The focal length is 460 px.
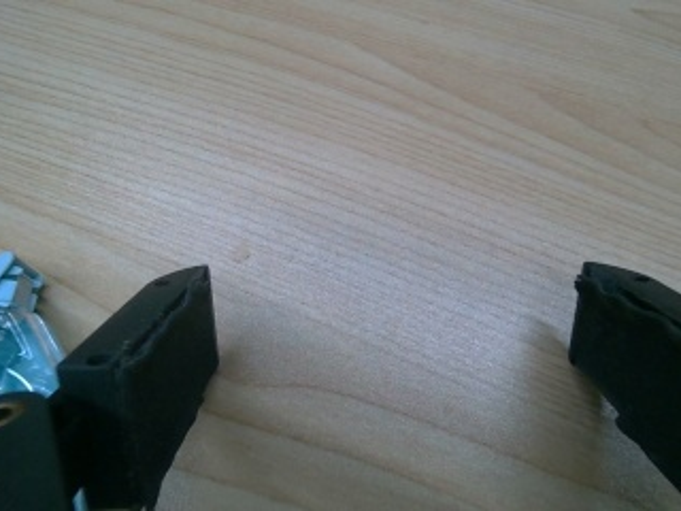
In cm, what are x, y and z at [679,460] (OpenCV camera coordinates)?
(4.8, 2.9, 6.4)

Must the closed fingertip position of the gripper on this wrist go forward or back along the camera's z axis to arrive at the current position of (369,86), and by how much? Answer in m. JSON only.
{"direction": "forward", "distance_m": 0.032}

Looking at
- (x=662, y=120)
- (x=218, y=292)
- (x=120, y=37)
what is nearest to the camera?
(x=218, y=292)

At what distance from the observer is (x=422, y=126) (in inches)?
5.33

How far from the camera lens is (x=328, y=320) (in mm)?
108

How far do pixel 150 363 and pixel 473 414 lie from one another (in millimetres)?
66

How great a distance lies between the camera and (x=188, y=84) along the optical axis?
147 millimetres

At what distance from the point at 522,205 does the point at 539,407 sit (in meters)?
0.05

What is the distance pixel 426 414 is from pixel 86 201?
0.338 feet

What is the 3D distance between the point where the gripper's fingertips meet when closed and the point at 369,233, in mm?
14

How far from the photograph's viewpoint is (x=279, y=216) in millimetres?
122

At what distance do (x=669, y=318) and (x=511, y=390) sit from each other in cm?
4.0

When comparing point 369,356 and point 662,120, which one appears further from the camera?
point 662,120

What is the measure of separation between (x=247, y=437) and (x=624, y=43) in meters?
0.17

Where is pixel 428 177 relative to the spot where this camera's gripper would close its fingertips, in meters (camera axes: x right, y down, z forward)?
(0.012, -0.028, 0.014)

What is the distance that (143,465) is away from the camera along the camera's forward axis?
6.0cm

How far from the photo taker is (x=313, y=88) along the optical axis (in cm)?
14.4

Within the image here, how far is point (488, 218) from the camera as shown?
0.12 meters

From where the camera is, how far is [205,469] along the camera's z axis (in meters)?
0.09

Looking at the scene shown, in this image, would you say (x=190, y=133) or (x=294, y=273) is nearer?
(x=294, y=273)

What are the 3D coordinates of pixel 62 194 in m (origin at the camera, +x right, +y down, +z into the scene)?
(-0.075, -0.016, 0.127)

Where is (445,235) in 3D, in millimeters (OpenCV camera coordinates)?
(27, -5, 117)

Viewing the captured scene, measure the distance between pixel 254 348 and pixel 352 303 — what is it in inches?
0.97

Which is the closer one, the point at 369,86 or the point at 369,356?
the point at 369,356

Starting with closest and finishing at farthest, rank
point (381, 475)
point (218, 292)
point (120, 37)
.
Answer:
1. point (381, 475)
2. point (218, 292)
3. point (120, 37)

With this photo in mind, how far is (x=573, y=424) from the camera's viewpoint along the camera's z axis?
95 mm

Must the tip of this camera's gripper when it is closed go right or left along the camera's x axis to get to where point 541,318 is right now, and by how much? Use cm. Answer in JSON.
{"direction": "right", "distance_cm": 3.5}
